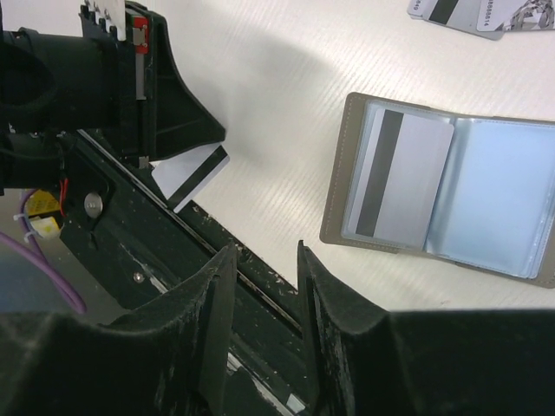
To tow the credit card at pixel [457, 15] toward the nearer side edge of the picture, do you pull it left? no
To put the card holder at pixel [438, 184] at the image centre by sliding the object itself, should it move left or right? left
